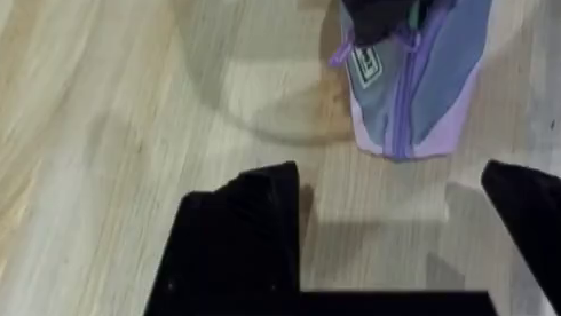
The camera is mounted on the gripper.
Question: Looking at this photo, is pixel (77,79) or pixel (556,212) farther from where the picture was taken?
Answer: That would be pixel (77,79).

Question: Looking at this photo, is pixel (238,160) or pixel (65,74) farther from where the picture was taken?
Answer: That would be pixel (65,74).

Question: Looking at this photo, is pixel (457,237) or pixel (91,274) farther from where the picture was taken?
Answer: That would be pixel (91,274).

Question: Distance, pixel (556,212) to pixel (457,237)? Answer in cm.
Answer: Roughly 12.1cm.

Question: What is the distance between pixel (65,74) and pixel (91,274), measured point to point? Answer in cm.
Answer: Straight line: 17.3cm.

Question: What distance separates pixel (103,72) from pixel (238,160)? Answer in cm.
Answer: About 14.9cm, straight-line.

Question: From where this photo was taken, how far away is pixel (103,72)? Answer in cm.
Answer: It's roughly 36.4cm from the lens.

